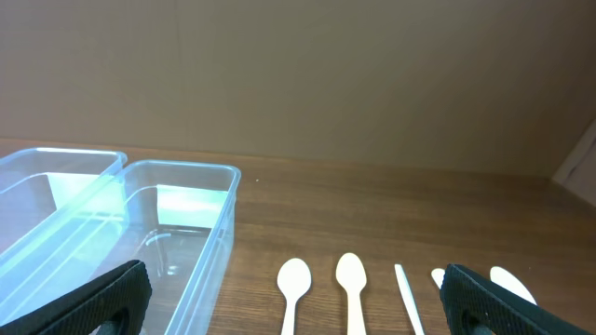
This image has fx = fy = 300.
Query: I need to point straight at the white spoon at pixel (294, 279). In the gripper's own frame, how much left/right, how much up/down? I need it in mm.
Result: left: 2 and down: 179
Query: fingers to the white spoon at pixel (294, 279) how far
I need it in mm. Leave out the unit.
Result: 253
